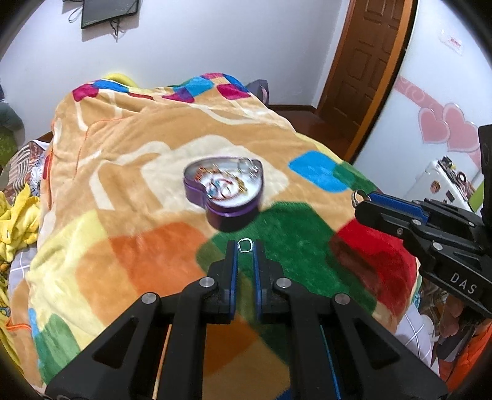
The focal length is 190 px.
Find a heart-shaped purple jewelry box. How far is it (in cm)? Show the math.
Position in the image: (226, 186)
Endpoints: (185, 194), (262, 194)
Apparent size = 262 - 185 = 77 px
Actual size ~ 9.1 cm
Distance = focal length * actual size / apparent size = 190 * 9.1 / 77 = 22.5 cm
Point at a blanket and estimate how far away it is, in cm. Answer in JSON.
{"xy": [122, 232], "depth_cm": 15.3}
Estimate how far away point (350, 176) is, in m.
0.306
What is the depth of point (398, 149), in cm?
82.3
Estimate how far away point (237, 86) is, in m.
0.668
